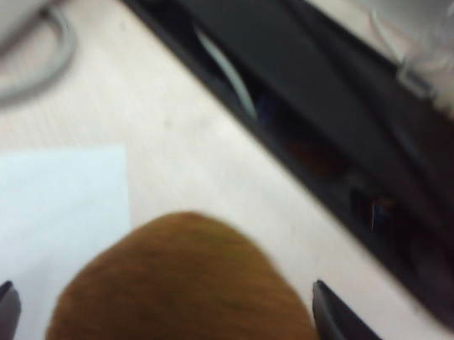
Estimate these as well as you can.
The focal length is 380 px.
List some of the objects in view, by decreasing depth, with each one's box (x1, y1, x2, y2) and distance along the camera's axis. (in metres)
- gray cable: [369, 8, 404, 65], 0.224 m
- gray cable: [193, 25, 257, 119], 0.199 m

